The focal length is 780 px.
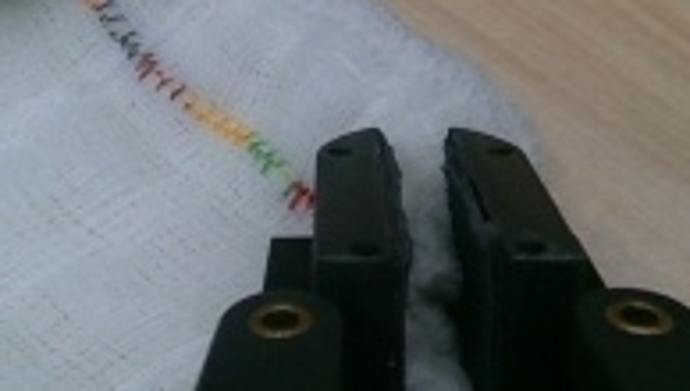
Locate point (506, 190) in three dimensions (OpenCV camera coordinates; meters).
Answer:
(0.018, -0.001, 0.084)

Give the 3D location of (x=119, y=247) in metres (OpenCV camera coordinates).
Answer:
(-0.028, 0.006, 0.098)

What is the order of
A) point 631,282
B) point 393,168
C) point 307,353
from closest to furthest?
point 307,353 → point 393,168 → point 631,282

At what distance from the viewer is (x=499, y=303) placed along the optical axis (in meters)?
0.074

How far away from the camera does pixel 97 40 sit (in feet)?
0.375

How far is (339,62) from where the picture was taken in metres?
0.109

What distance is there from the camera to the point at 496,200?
0.268 feet

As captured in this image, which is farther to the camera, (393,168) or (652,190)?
(652,190)

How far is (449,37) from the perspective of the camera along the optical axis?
0.134 meters

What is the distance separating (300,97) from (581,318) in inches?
2.05

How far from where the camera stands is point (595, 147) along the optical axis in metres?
0.125

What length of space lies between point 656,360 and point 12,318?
0.072 meters

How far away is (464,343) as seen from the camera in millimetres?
87

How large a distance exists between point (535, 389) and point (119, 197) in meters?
0.057

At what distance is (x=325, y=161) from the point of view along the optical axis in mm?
89

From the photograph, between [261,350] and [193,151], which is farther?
[193,151]

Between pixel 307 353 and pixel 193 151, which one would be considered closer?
pixel 307 353

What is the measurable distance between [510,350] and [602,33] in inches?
3.06

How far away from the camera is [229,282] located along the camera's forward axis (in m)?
0.096

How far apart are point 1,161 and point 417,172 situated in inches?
2.19

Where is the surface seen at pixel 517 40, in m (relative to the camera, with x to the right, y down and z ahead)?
(0.030, -0.027, 0.133)

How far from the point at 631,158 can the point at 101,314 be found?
0.084m

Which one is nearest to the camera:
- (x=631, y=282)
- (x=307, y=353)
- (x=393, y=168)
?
(x=307, y=353)
